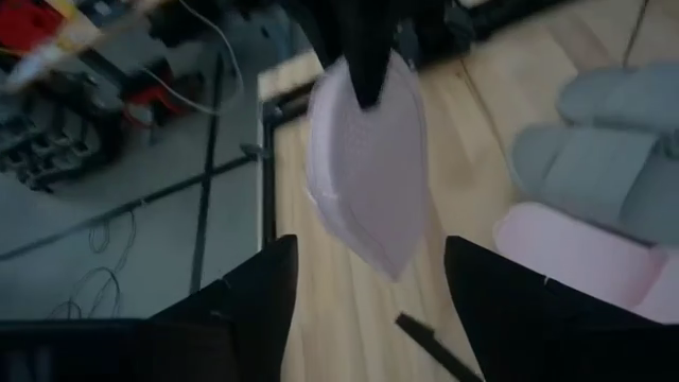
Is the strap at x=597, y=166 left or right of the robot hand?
right
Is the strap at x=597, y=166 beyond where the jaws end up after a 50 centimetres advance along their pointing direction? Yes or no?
no
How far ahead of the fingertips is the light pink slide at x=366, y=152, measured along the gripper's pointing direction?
approx. 121 millimetres
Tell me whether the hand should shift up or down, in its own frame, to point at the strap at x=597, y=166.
down
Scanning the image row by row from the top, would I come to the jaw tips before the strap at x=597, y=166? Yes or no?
no
